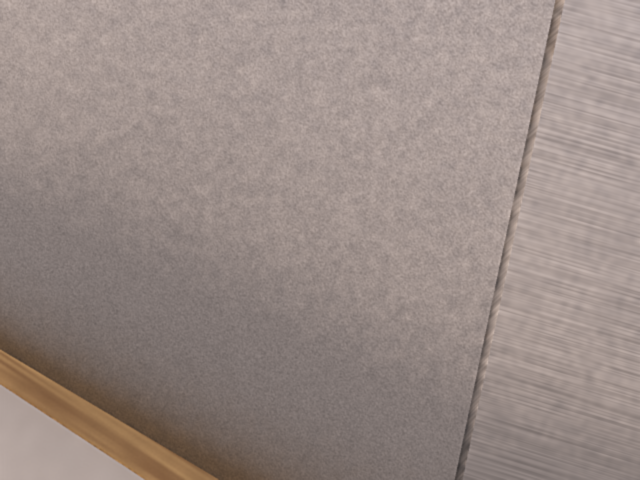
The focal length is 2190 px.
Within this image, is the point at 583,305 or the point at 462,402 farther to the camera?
the point at 462,402

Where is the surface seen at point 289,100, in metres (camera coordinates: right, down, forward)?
(-0.009, -0.041, 0.640)

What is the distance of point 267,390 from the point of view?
0.710m

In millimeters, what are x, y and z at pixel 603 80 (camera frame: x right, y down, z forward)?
(73, -41, 567)

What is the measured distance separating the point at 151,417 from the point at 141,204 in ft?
0.290

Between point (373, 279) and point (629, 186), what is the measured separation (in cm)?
10.2

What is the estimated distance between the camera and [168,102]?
26.43 inches

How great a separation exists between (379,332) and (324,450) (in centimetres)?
6.0

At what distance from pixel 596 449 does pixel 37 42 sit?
0.217m

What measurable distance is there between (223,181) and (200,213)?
1.8cm

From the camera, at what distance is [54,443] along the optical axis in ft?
2.470

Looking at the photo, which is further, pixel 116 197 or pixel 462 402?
pixel 116 197

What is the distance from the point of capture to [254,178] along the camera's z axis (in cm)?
66.5

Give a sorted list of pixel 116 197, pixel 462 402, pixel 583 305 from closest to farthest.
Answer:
pixel 583 305 → pixel 462 402 → pixel 116 197

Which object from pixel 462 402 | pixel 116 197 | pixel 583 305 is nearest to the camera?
pixel 583 305

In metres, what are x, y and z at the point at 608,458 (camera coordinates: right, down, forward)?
(0.085, 0.064, 0.642)

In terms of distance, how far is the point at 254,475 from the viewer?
2.410 feet

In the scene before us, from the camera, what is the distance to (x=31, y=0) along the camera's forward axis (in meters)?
0.685

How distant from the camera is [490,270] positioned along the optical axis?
24.65 inches

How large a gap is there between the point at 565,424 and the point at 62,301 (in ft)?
0.648

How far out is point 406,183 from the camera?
629 millimetres

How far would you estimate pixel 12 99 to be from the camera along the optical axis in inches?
28.11
